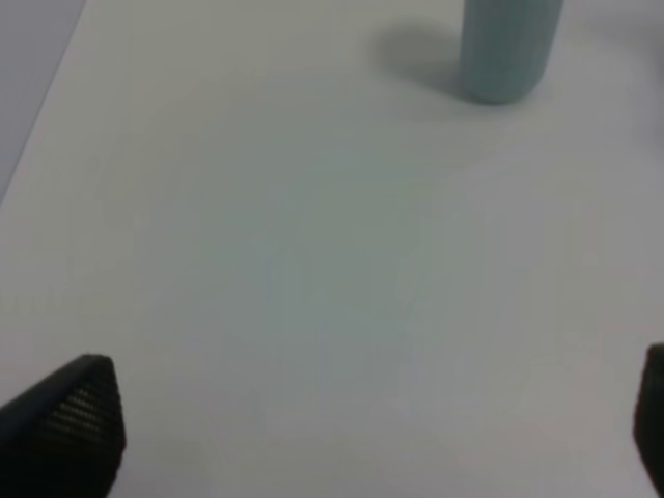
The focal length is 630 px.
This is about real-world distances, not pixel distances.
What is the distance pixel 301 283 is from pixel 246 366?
62 mm

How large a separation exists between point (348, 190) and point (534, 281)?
135 mm

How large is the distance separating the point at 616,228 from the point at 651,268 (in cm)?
3.3

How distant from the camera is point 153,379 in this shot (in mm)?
351

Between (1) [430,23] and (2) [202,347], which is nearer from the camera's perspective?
(2) [202,347]

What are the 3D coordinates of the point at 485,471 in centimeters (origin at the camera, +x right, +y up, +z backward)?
(7.4, -10.9, -30.5)

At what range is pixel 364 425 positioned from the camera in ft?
1.06

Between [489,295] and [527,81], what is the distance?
0.17m

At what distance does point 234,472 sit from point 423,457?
0.09 meters

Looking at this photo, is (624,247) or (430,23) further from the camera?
(430,23)

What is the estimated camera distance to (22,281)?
1.322 ft

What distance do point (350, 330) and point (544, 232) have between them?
136 mm

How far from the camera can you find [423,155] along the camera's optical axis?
442 mm

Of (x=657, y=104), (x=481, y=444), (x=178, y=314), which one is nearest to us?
(x=481, y=444)

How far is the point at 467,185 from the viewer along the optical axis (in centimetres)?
42.1

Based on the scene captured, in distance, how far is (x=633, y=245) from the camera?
0.38m

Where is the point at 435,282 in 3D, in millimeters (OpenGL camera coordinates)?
(62, -23, -375)

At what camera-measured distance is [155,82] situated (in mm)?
522

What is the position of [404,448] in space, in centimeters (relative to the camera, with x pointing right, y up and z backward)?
(3.6, -10.1, -31.5)

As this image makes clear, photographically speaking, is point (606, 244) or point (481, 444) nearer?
point (481, 444)

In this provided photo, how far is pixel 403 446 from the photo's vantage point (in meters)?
0.32

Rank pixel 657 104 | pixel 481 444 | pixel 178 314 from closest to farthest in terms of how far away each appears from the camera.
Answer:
pixel 481 444 < pixel 178 314 < pixel 657 104

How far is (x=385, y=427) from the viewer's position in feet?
1.06
